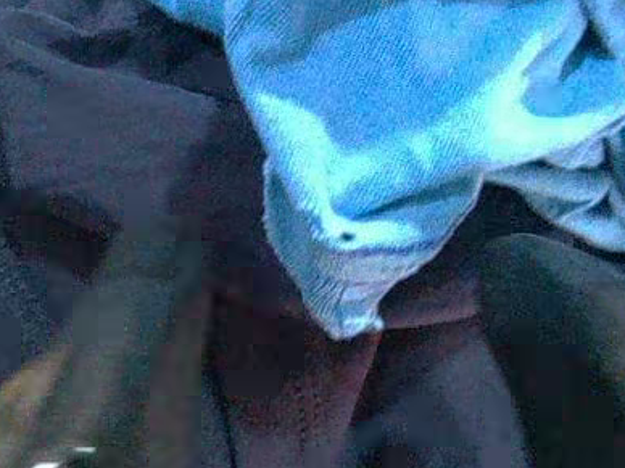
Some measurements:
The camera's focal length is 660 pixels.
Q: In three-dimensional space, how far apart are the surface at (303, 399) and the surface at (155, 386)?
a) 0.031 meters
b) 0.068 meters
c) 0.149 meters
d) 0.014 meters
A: b) 0.068 meters
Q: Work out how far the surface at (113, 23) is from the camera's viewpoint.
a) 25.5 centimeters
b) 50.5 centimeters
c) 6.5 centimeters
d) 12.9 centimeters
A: d) 12.9 centimeters
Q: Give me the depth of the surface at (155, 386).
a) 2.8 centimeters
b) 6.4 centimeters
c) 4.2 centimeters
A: b) 6.4 centimeters
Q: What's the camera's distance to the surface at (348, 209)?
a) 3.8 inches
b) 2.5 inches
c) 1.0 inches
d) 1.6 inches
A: a) 3.8 inches
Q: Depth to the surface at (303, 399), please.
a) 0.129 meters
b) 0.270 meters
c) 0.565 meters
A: a) 0.129 meters
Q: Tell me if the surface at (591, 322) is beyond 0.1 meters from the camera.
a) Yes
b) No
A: b) No
